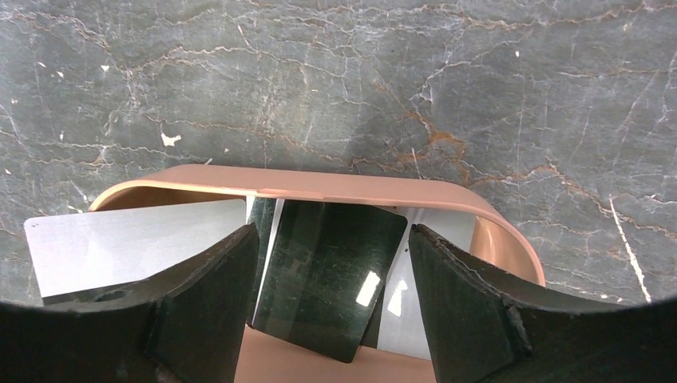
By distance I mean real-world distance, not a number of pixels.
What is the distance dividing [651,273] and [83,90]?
0.290m

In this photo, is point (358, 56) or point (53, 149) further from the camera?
point (53, 149)

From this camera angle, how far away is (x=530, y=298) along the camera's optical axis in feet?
0.233

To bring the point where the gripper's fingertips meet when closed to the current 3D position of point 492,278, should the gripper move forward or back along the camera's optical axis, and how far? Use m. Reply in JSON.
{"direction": "back", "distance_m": 0.063}

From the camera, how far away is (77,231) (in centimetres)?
14.0

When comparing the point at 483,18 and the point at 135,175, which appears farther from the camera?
the point at 135,175

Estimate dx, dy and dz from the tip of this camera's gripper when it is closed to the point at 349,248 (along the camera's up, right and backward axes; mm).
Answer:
(-9, 7, -10)

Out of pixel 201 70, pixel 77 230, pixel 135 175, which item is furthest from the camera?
pixel 135 175

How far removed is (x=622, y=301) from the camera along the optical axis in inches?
6.43

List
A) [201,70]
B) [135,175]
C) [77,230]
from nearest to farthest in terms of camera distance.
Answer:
[77,230]
[201,70]
[135,175]

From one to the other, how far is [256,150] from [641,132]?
0.169 m

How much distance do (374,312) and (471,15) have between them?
14.0 centimetres

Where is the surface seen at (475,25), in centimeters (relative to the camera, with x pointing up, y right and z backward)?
(6.9, 5.7, -14.1)

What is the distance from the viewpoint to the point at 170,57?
0.164 meters

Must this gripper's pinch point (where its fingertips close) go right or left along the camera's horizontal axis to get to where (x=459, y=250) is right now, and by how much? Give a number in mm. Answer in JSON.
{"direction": "right", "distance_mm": 41}

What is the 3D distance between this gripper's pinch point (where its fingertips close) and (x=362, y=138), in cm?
4.6

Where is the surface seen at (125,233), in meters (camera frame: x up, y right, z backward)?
(-0.018, -0.092, -0.149)

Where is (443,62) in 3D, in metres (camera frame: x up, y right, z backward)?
(0.056, 0.046, -0.147)

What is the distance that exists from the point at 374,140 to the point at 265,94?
0.056m

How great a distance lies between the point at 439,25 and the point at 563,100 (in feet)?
0.200

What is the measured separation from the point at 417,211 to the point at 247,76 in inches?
3.96

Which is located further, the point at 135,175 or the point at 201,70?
the point at 135,175

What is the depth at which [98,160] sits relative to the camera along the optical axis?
0.186 metres

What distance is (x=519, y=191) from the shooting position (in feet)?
0.514

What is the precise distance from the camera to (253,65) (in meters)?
0.159

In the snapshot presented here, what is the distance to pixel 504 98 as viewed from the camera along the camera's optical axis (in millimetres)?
147

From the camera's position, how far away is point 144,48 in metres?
0.165
